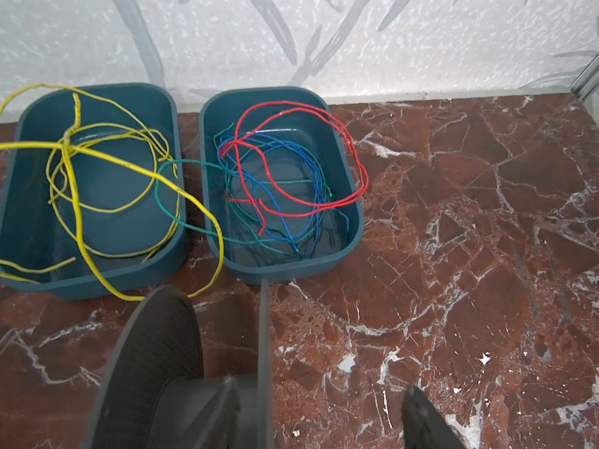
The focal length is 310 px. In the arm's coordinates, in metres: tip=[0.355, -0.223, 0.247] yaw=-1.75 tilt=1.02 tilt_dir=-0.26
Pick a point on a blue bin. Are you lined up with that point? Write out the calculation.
Blue bin: at (29, 239)
Where the gripper would land, going straight down: (284, 424)
Gap right in the picture ≈ -0.265 m
Gap up in the picture ≈ 0.153 m
Picture right, in the arm's axes = (cos(yaw), sin(yaw)) = (cos(-1.75), sin(-1.75)) = (-0.178, -0.984)
Picture up, in the arm's axes = (-sin(yaw), cos(yaw)) = (0.984, -0.178)
Move = gap right × picture right + gap up × picture up = -0.265 × (-0.178, -0.984) + 0.153 × (0.984, -0.178) = (0.198, 0.234) m
Target = tip + move = (0.355, -0.223) + (0.198, 0.234) = (0.553, 0.011) m
Length of the move = √(0.198² + 0.234²) = 0.307 m
Lined up (within 0.02 m)? 0.307 ≥ 0.02, so no
